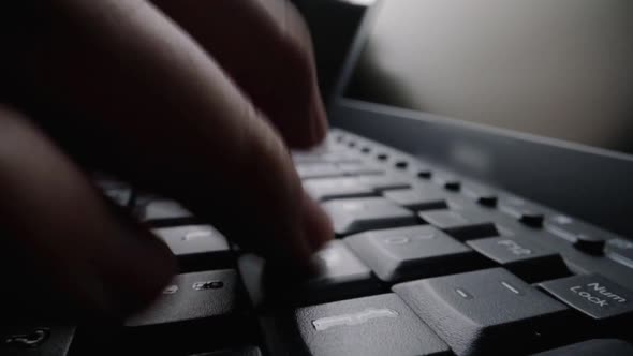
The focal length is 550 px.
Question: What's the front-to-back distance from point (79, 195) to the keyboard key at (308, 287), relative to the camera (centimetres)? Answer in JSON.
Answer: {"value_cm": 2.1}

Question: Checking: how far is point (101, 148) from my camera right now (centimetres)? Answer in JSON.
Answer: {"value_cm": 5.2}

Question: i need the depth for point (16, 142)
(in centimetres) Answer in JSON.
Answer: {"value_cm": 4.7}

Question: Estimate depth: point (23, 202). (in centimetres) Answer in JSON.
Answer: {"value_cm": 4.6}

